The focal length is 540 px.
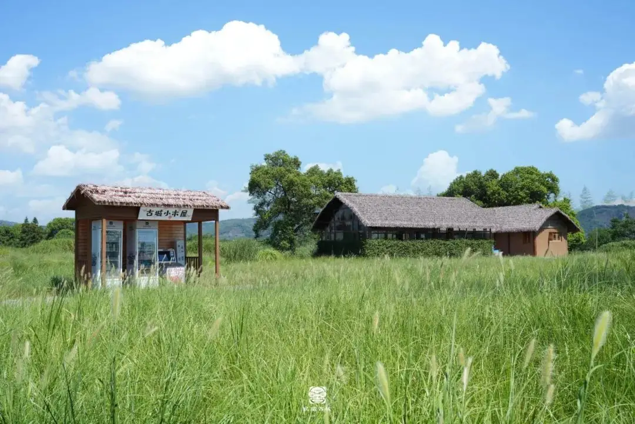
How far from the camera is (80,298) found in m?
4.66

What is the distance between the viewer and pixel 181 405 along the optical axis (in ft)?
8.16

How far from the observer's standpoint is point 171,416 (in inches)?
89.0

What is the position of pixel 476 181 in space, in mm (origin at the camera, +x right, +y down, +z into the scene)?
(14255, -2714, 48406)

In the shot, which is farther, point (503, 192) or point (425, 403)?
point (503, 192)

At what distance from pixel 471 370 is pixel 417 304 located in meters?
1.35

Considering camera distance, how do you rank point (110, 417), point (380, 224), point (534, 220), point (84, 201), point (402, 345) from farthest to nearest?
point (534, 220) > point (380, 224) > point (84, 201) > point (402, 345) > point (110, 417)

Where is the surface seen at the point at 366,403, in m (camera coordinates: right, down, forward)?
(0.23, 0.88, 2.49)

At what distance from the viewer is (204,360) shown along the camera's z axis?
3.16m

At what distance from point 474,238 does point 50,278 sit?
26073 mm

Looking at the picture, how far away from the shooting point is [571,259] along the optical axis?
7008mm

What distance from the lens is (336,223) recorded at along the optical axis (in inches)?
1315

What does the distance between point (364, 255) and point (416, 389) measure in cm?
2512

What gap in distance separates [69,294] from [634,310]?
5.72 metres

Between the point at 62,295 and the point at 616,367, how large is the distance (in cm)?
464

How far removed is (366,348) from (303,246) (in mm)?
33459

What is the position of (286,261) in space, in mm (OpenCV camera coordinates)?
(-1267, 2001, 21750)

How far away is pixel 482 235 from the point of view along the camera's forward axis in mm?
35250

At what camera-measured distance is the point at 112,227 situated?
45.2 ft

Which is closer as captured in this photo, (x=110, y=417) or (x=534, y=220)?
(x=110, y=417)

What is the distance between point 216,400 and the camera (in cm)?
296

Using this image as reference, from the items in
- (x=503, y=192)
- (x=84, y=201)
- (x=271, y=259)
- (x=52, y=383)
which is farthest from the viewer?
(x=503, y=192)

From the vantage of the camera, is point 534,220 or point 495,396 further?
point 534,220
